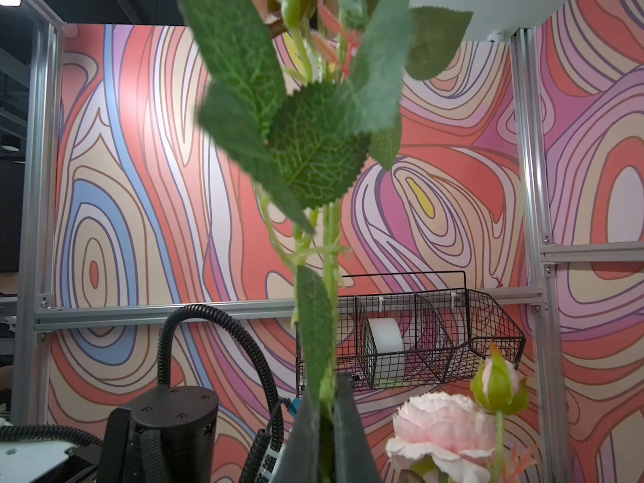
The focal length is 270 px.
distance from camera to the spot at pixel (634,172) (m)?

~0.445 m

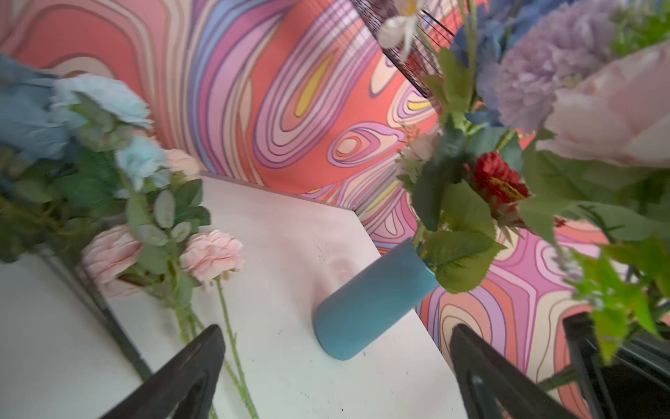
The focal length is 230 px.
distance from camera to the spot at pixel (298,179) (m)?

~0.656 m

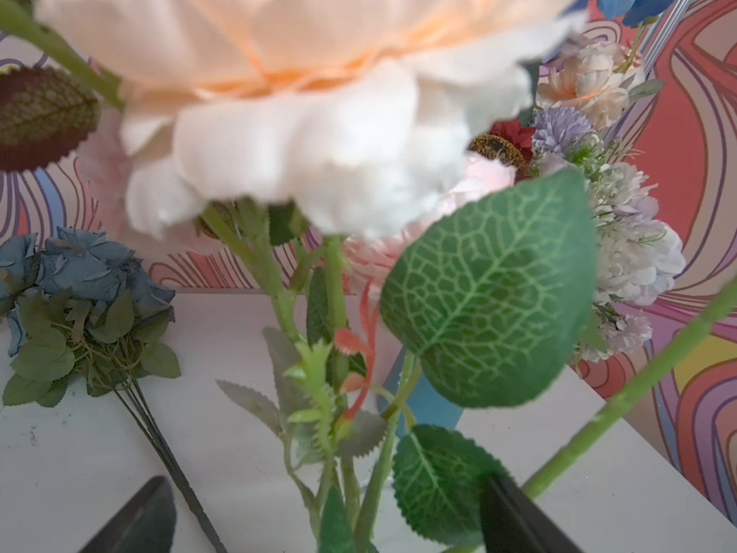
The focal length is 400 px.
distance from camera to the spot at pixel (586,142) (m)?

~0.350 m

